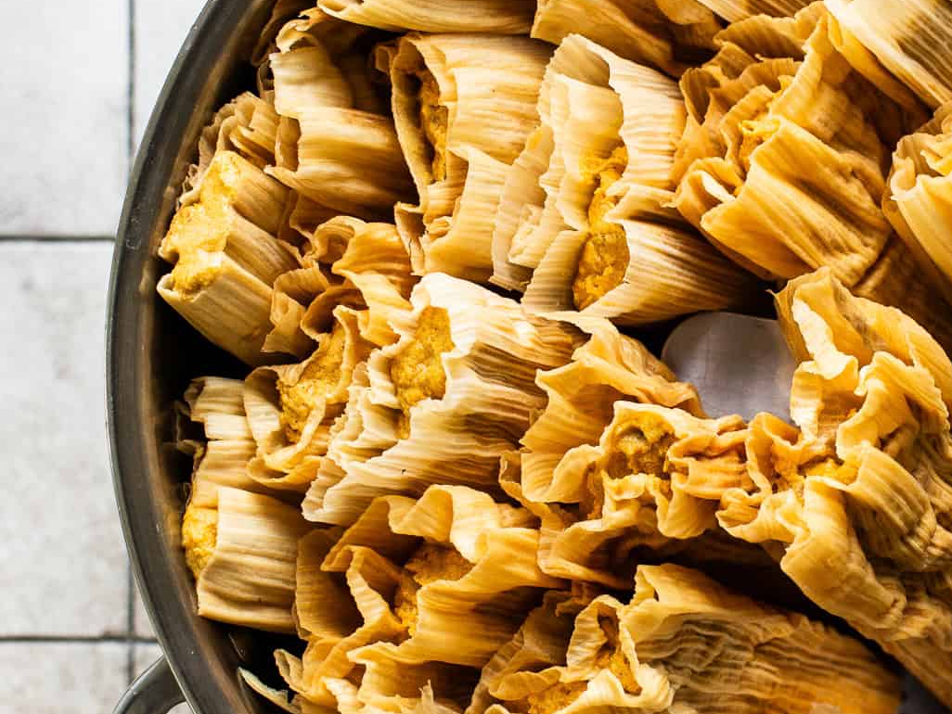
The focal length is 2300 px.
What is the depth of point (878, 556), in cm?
53.4
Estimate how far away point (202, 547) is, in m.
0.56
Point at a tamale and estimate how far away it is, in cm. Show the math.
Pixel: (676, 682)
Endpoints: (480, 682), (897, 682)
Span in the image = 897 - 480 = 417 px
True span ~ 10.0 cm
Depth = focal length * true span / span in the image = 2300 * 10.0 / 417 = 55.2 cm
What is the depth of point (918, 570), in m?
0.54
